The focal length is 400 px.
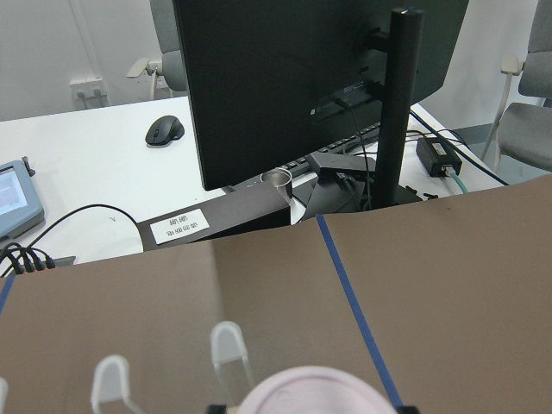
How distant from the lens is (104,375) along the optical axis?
226 mm

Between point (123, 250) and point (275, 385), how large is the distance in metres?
0.547

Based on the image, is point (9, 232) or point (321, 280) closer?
point (321, 280)

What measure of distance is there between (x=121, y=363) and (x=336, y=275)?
11.42 inches

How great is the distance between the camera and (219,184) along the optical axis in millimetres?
555

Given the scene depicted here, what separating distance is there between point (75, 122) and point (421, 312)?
37.45 inches

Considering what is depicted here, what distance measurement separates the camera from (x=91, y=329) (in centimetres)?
43.1

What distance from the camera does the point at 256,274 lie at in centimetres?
47.9

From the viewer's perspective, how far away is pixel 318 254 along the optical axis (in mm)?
499

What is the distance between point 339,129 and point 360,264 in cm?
24.1

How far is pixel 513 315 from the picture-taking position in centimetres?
42.1

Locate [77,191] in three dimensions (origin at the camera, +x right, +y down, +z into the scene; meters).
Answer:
(-0.399, -0.028, 0.796)

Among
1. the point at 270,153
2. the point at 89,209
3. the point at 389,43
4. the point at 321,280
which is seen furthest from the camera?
the point at 89,209

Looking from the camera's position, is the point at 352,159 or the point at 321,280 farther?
the point at 352,159

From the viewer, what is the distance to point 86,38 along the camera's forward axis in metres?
2.062

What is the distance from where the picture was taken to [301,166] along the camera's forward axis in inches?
31.03

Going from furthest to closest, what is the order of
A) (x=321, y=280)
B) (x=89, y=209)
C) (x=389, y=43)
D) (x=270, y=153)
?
(x=89, y=209) → (x=270, y=153) → (x=389, y=43) → (x=321, y=280)

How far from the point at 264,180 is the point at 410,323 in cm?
37.4

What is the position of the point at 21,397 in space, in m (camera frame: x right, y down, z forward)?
(-0.244, 0.183, 0.378)

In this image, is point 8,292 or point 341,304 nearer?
point 341,304

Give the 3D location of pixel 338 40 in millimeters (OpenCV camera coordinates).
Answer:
(80, -216, 520)

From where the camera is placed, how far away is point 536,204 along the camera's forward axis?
1.802ft

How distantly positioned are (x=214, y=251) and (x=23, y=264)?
0.317m
